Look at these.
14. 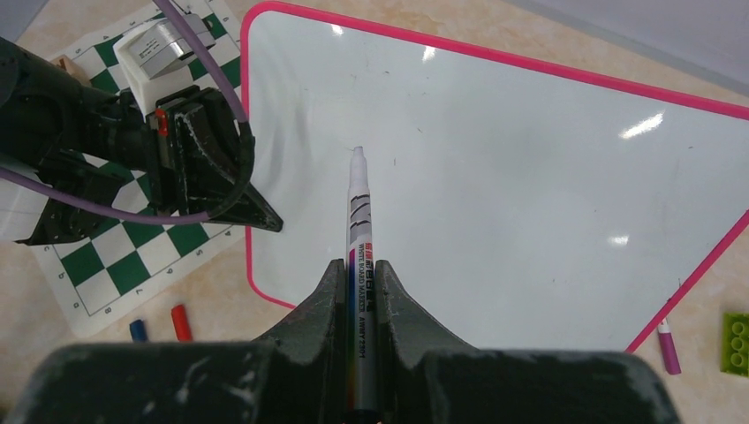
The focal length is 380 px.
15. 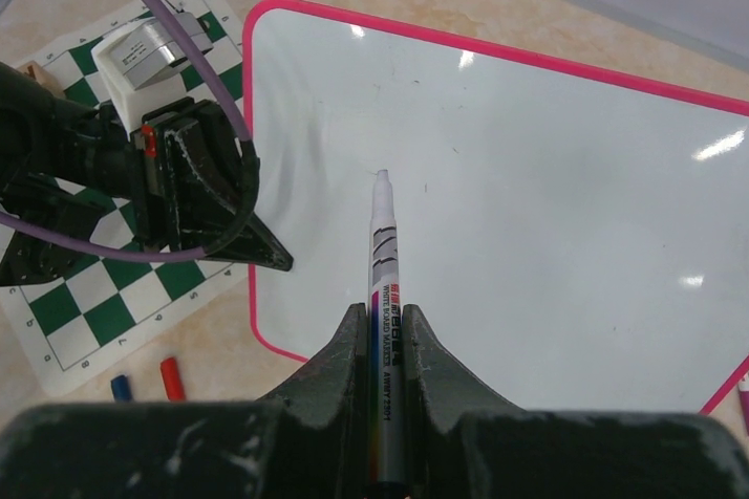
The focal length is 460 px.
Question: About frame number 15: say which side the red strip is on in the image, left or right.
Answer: right

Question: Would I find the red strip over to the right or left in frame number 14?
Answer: right

